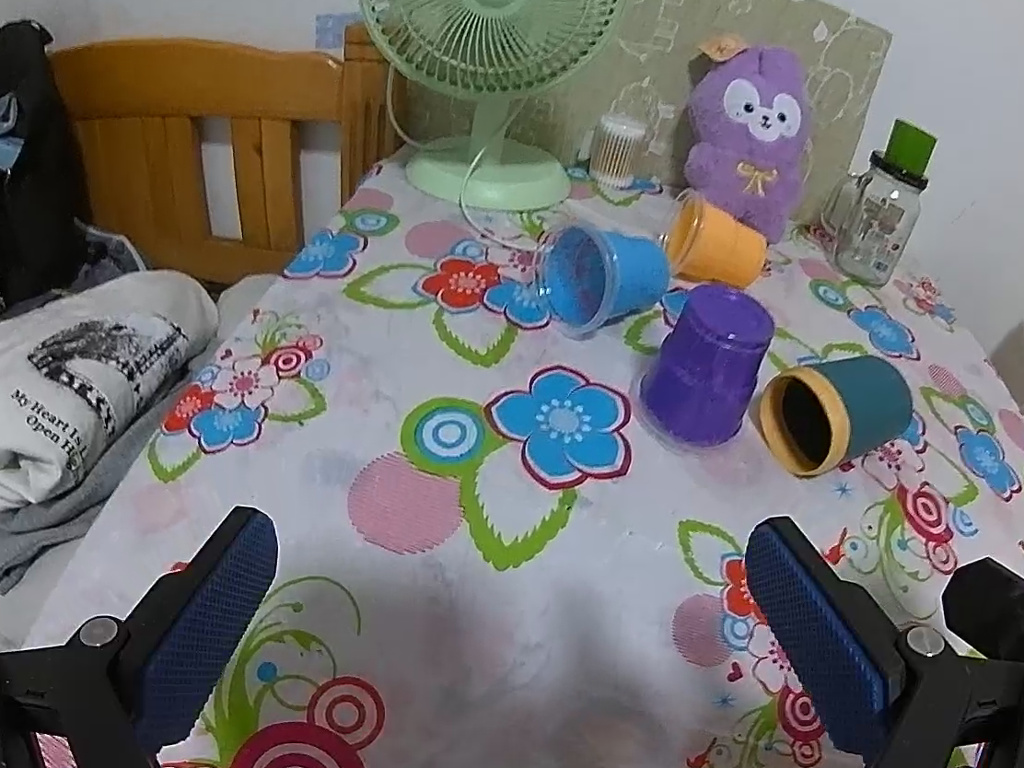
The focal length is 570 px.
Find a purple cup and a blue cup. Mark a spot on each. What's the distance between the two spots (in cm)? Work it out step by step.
Purple cup: pixel (698, 387), depth ~ 29.3 cm
Blue cup: pixel (622, 278), depth ~ 36.1 cm
Offset across the image ~ 7.2 cm
Depth offset = 36.1 - 29.3 = 6.8 cm
Distance = sqrt(offset across the image**2 + depth offset**2) = sqrt(7.2**2 + 6.8**2) = 9.9 cm
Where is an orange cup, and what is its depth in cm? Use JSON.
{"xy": [704, 241], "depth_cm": 43.6}
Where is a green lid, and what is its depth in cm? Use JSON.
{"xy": [908, 149], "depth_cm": 45.2}
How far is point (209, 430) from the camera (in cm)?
27.8
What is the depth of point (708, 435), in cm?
30.7
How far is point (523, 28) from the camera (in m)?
0.40
